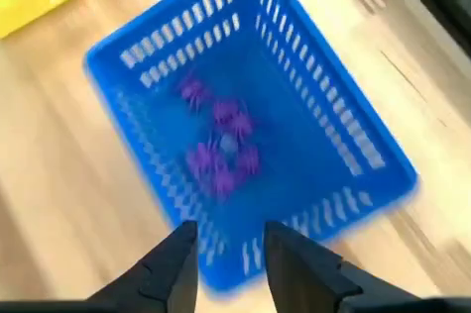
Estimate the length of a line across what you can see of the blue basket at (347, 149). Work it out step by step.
Real size ≈ 10.8 cm
Edges: (145, 175), (343, 66)
Size in the image = √((343 − 145)² + (175 − 66)²) = 226 px
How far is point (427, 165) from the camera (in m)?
0.196
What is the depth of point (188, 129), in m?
0.222
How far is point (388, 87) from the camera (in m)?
0.204
